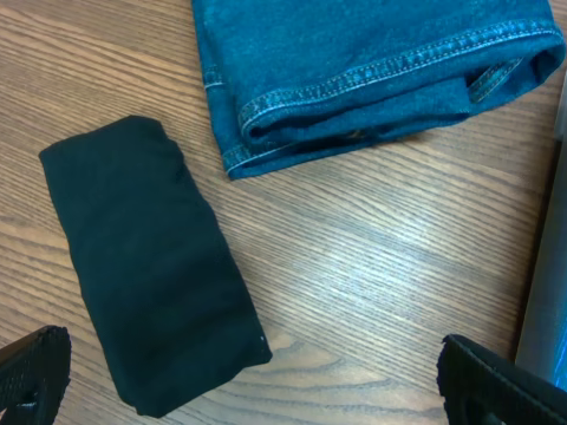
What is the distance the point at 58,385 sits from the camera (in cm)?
8.7

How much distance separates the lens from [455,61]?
22.7 centimetres

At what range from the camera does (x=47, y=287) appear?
0.869ft

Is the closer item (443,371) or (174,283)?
(443,371)

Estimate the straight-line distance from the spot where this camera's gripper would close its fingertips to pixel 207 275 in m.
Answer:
0.152

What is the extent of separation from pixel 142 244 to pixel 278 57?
145 millimetres

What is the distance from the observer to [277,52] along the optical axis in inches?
9.26

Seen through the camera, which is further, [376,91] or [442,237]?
[442,237]

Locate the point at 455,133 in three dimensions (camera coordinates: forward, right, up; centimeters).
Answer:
(29.0, 12.5, 5.7)

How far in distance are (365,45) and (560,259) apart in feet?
0.557

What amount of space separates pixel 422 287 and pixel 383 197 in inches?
2.63

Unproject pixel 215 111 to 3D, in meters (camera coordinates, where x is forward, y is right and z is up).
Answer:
(0.261, -0.047, 0.069)

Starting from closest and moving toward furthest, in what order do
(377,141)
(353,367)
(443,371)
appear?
(443,371), (353,367), (377,141)

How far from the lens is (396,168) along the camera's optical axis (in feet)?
0.934

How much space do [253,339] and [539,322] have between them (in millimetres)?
169

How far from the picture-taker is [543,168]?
0.937 feet

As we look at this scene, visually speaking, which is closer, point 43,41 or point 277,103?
point 277,103

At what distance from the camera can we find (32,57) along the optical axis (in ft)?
0.988

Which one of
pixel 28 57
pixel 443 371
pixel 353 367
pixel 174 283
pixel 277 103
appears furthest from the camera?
pixel 28 57

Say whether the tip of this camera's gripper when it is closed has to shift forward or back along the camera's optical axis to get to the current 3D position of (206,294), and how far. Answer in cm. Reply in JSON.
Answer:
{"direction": "forward", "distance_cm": 14.2}

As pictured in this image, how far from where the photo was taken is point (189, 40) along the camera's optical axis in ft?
0.998

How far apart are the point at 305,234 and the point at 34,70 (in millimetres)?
258

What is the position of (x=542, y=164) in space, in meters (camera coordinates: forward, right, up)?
(0.286, 0.184, 0.034)

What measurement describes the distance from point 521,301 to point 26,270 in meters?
0.348

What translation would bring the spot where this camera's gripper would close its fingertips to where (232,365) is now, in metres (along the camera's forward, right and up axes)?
(0.132, -0.022, -0.058)

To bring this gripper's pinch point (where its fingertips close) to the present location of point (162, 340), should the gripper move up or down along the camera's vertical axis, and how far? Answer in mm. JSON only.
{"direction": "down", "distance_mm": 43}

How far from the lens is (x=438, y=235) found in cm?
27.5
